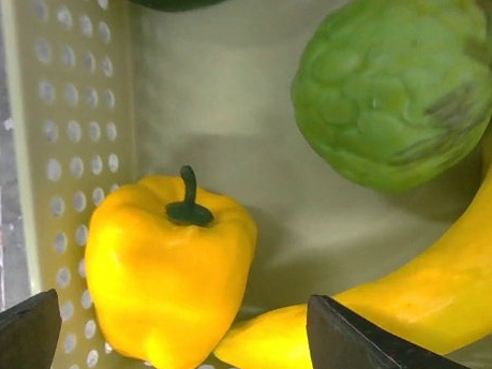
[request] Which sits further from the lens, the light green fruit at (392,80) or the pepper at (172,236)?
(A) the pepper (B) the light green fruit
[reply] (A)
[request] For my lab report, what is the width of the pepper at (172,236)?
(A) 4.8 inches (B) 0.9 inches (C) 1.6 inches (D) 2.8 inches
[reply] (D)
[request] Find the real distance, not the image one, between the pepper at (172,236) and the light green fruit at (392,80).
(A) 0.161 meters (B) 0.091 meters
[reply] (B)
